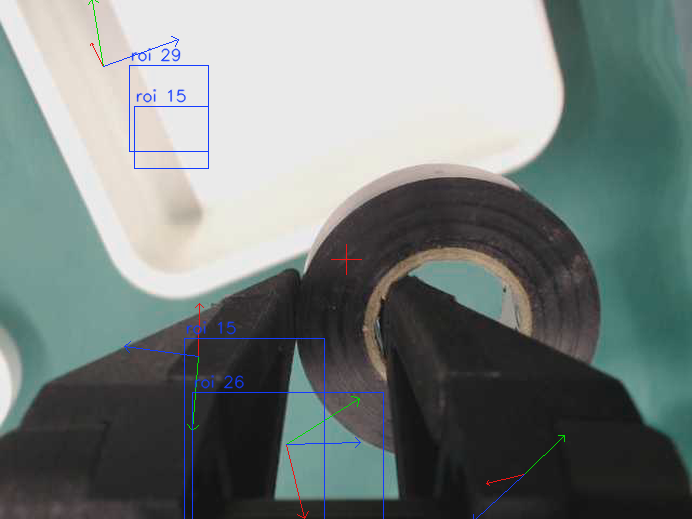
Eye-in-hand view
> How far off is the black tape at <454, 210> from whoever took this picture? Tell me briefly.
That's 0.148 m.
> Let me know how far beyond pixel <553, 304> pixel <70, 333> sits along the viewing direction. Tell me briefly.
Roughly 0.223 m farther from the camera.
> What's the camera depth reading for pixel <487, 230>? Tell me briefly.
0.149 m.
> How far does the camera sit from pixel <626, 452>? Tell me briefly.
Looks like 0.078 m.
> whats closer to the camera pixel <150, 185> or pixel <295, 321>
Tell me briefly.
Pixel <295, 321> is nearer the lens.
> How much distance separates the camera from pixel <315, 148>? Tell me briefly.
It's 0.366 m away.
